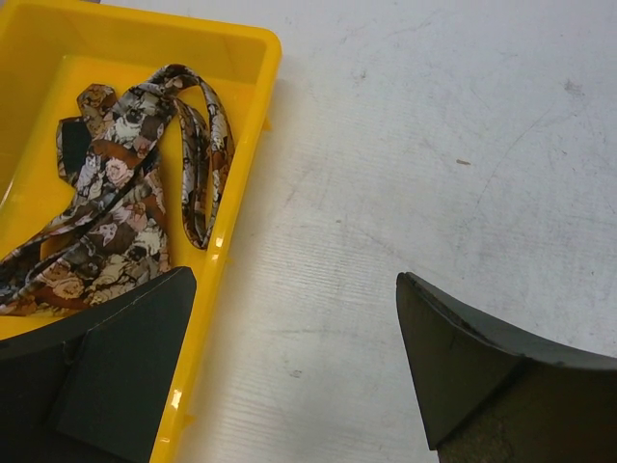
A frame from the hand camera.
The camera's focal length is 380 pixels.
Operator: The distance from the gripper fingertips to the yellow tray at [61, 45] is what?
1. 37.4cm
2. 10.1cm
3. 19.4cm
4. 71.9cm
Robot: 1
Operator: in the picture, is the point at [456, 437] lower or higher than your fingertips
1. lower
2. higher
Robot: 1
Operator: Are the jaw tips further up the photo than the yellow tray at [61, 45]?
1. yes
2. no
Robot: 2
